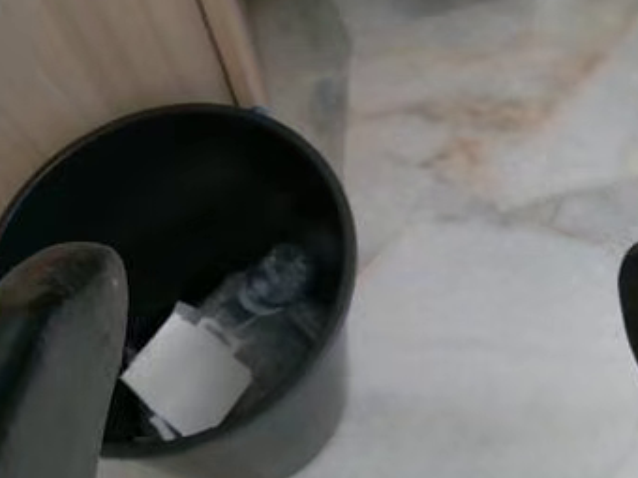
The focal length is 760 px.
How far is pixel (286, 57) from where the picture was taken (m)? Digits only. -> 0.967
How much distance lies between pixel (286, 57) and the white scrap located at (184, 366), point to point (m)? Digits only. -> 0.446
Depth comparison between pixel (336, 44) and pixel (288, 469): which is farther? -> pixel (336, 44)
